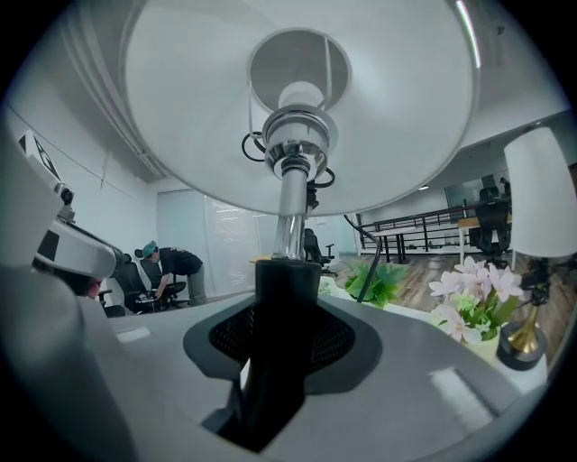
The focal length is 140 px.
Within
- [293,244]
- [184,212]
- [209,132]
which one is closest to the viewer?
[293,244]

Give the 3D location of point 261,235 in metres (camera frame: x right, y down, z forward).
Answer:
(-0.599, 0.187, 2.983)

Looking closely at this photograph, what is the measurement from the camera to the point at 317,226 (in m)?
3.630

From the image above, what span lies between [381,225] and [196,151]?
4.676 meters

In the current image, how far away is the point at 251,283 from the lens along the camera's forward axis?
107.03 inches

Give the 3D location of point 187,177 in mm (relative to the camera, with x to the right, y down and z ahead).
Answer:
(-106, -54, 121)

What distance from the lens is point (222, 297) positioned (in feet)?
7.909

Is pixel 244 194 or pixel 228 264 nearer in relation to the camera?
pixel 244 194

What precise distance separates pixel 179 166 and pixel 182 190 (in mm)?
3210

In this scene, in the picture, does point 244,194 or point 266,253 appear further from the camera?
point 266,253

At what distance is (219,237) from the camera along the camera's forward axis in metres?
2.611

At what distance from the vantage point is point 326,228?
12.274 ft

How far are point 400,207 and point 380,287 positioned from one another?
465.4 cm

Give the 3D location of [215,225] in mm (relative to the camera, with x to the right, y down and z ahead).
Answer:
(-1486, -50, 2618)

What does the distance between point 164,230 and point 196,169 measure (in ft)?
10.256

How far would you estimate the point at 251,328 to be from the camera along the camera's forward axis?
0.268 ft

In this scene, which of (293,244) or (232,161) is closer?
(293,244)

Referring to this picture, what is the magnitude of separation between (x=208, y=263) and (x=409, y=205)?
17.957 feet

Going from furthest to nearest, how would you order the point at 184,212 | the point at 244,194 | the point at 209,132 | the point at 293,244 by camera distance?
the point at 184,212
the point at 244,194
the point at 209,132
the point at 293,244

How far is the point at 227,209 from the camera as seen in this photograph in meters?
2.766

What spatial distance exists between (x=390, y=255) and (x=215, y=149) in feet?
13.214

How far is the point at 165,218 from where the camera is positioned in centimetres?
219.8

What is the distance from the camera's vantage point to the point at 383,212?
3.956m
